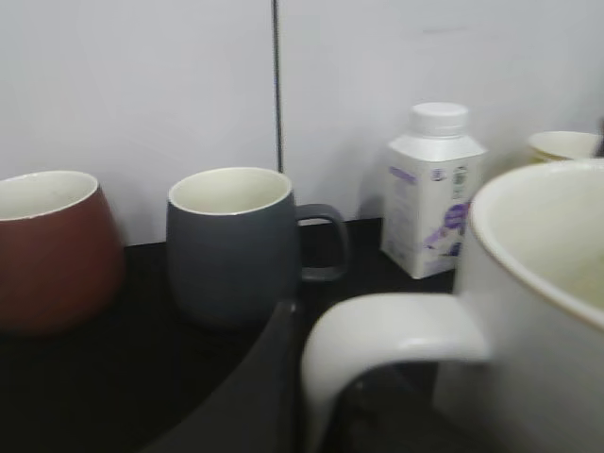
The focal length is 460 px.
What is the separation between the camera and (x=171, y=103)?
36.5 cm

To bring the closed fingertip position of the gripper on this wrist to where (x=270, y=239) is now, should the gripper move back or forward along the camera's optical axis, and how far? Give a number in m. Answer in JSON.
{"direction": "forward", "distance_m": 0.157}

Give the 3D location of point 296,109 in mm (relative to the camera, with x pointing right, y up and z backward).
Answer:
(-4, 85, -388)

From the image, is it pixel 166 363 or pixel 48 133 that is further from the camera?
pixel 48 133

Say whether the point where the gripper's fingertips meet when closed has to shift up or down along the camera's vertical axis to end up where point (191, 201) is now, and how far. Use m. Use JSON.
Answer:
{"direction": "up", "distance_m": 0.042}

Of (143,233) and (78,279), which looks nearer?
(78,279)

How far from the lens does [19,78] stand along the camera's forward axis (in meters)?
0.337

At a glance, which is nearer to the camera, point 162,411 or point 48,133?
point 162,411

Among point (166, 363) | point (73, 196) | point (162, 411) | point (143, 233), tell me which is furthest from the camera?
point (143, 233)

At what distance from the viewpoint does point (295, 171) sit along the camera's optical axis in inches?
16.10

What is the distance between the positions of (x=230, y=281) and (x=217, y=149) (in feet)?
0.486

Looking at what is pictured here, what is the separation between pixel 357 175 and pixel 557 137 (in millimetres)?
172

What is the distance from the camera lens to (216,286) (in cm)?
27.7

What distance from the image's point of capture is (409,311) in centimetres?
7.6

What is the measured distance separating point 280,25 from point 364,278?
20.5 centimetres

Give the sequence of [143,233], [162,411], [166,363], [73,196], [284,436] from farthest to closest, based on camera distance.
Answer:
[143,233] → [73,196] → [166,363] → [162,411] → [284,436]

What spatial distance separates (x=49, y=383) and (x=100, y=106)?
0.659 feet

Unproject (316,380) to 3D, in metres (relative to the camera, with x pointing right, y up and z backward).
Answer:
(0.002, -0.027, -0.074)

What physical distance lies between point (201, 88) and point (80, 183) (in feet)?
0.377

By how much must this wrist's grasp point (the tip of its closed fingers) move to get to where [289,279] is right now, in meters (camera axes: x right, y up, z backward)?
(-0.011, -0.009, -0.178)

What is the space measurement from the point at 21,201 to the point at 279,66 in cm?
21.2

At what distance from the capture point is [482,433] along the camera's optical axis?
7.9 centimetres

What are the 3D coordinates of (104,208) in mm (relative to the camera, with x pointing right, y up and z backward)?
(-134, 2, -317)

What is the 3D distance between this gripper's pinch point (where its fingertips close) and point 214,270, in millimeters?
163

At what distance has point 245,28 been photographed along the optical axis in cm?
35.6

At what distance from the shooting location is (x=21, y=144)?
35.4 centimetres

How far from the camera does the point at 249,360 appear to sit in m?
0.087
